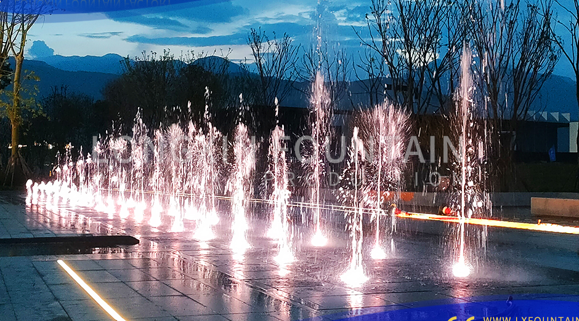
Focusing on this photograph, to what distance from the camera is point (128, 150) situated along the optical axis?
2481 inches

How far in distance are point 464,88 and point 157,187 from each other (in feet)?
80.8

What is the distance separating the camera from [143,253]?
39.1 ft

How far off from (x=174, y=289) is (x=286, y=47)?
41.7m

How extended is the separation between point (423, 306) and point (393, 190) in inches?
826

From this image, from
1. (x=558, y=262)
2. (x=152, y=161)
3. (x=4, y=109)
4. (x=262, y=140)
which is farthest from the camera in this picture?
(x=152, y=161)

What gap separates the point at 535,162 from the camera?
39.3 m

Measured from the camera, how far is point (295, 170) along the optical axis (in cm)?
4356

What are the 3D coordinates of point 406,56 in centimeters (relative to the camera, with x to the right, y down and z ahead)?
(552, -490, 3262)

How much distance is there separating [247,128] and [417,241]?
36930 mm

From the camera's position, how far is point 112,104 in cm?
6814

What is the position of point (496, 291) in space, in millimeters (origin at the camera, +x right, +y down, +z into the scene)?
(2509, 1597, 8370)

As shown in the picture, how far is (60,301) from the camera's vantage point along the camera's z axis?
25.2 ft

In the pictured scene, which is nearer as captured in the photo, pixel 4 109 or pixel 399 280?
pixel 399 280

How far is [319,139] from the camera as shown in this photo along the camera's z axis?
45872mm

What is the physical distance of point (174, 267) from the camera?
33.8 feet

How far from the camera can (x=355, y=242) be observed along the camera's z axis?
13897 millimetres

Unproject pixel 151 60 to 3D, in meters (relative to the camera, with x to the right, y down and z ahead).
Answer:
(-12.19, -8.87, 61.22)

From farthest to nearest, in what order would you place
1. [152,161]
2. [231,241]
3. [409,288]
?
[152,161] > [231,241] > [409,288]

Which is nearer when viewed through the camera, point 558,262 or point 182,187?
point 558,262

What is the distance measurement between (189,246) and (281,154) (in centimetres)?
3269

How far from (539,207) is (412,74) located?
39.6 feet

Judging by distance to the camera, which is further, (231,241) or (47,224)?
(47,224)
